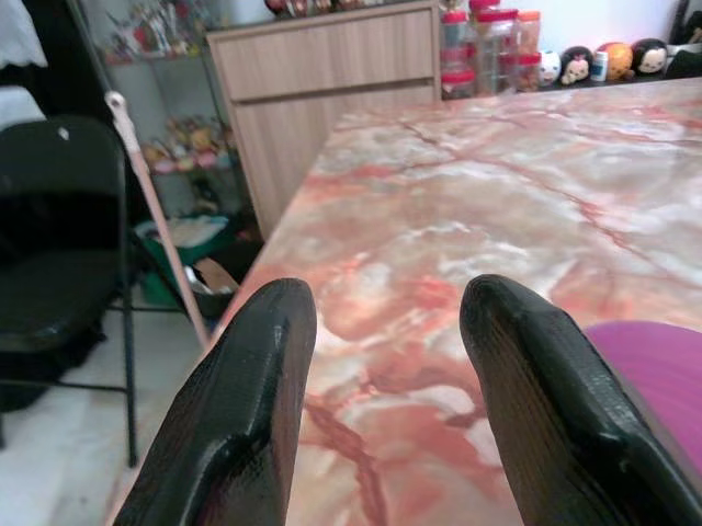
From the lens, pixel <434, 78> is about 112.9 cm away.
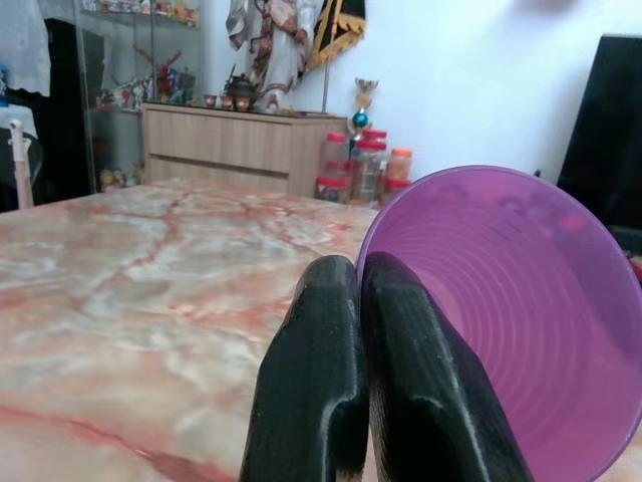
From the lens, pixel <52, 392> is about 31.2 cm away.
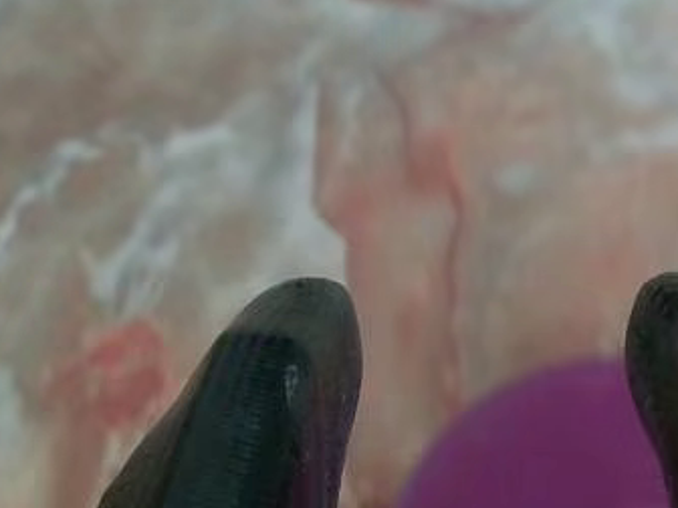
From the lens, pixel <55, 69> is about 39.4 cm away.
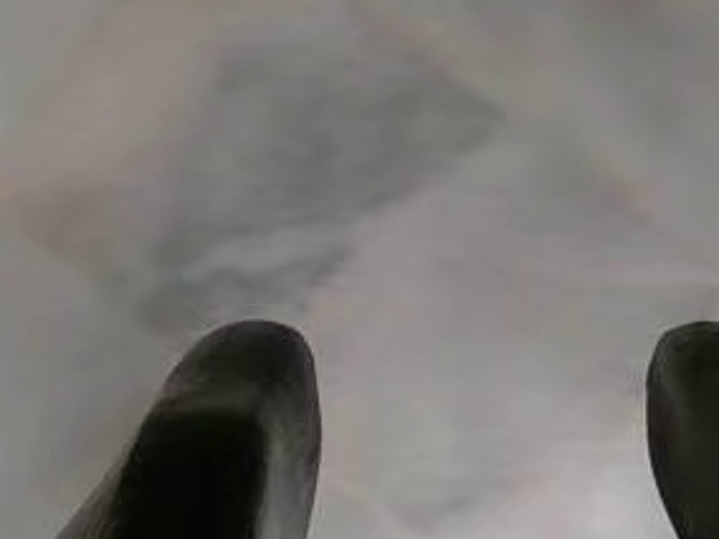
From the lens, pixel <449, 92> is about 70.2 cm away.
